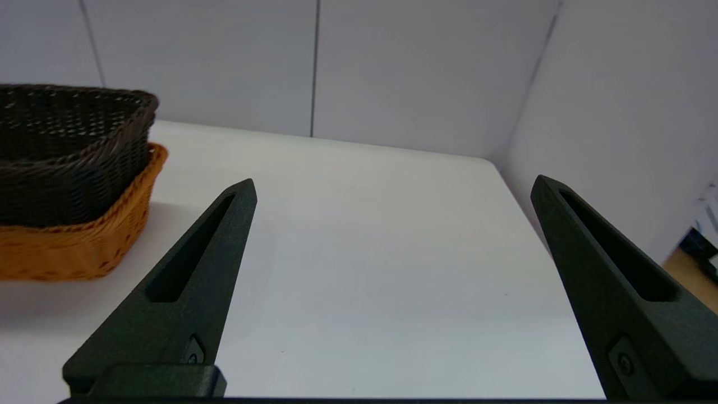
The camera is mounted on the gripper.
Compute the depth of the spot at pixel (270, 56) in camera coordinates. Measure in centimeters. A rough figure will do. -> 69cm
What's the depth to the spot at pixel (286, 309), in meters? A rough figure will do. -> 0.39m
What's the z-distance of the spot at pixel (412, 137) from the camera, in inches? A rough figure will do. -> 30in
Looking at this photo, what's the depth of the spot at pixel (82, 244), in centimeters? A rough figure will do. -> 35cm
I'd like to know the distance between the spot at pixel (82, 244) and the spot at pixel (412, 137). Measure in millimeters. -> 595mm
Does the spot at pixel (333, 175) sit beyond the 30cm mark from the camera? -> Yep
